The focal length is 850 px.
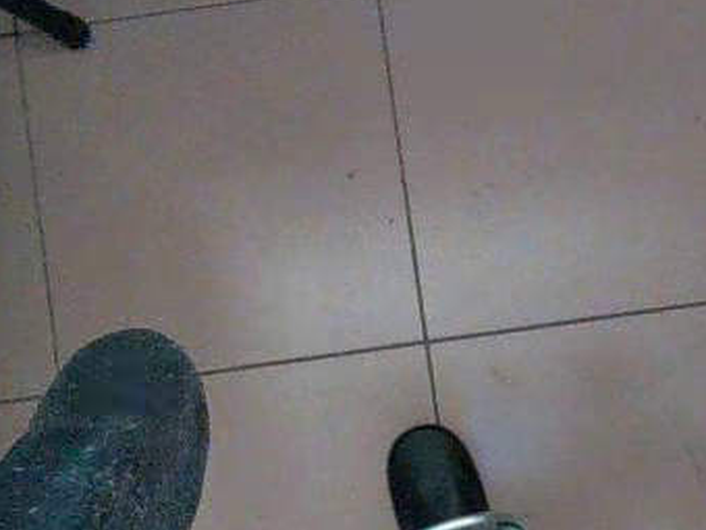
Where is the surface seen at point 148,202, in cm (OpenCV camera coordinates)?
(-16.0, -4.7, 68.6)

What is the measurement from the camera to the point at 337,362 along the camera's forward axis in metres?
0.658

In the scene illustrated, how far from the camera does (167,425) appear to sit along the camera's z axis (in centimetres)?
8.6

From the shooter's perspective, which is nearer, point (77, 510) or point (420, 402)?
point (77, 510)

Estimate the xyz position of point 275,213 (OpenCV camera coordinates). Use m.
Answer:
(-0.060, -0.039, 0.677)

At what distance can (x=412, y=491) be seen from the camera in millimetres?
603

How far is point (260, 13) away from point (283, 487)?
375 millimetres

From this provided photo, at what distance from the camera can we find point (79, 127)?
69.8 centimetres

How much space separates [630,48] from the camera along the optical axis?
2.205 ft

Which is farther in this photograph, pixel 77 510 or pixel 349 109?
pixel 349 109

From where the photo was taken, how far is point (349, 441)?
0.648 m

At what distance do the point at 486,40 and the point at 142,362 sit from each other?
0.631 metres

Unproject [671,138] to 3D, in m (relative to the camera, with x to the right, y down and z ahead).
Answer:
(0.253, -0.100, 0.661)

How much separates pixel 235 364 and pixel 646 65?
40.2 cm

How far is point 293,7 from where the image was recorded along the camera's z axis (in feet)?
2.286

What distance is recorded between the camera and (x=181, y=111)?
694mm

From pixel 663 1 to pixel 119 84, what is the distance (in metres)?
0.438

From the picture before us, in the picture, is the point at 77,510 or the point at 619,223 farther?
the point at 619,223

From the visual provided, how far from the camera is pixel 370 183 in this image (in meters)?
0.674

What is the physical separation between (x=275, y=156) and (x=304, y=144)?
0.025 m

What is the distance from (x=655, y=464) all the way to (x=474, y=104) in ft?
1.034
